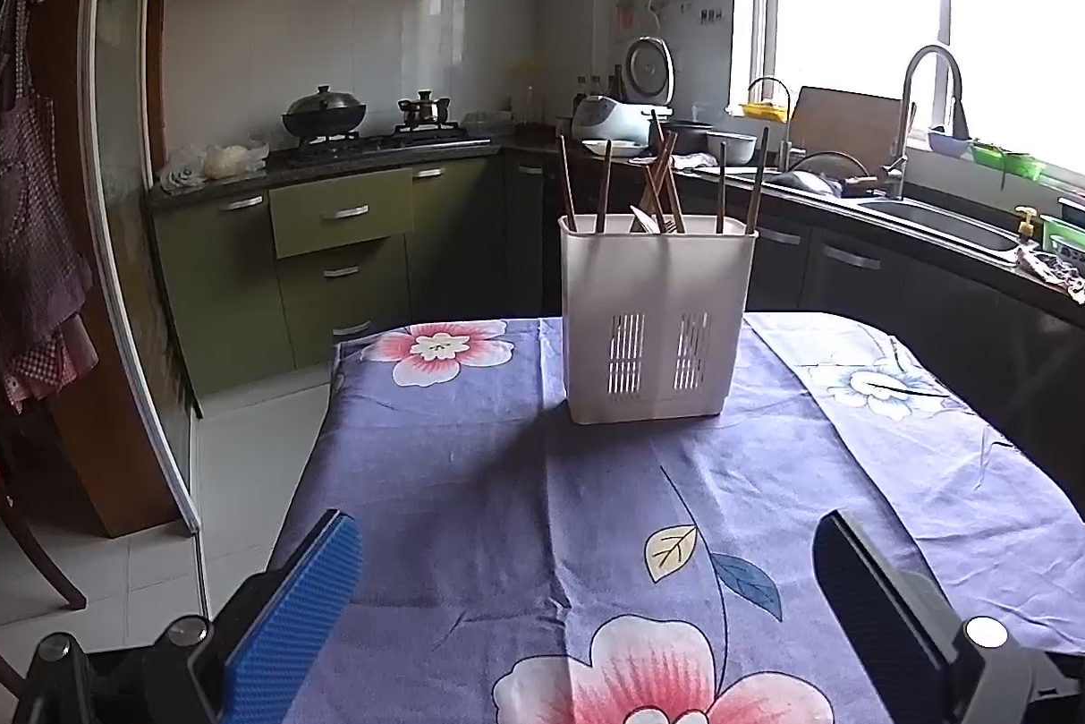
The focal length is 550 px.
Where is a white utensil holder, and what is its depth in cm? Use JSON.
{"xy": [653, 309], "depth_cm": 40.2}
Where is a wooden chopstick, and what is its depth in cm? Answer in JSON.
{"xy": [752, 216], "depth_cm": 38.7}
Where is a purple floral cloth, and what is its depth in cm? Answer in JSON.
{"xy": [589, 696], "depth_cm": 23.2}
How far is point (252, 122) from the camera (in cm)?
175.3
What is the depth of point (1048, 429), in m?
0.680
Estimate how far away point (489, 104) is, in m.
2.358
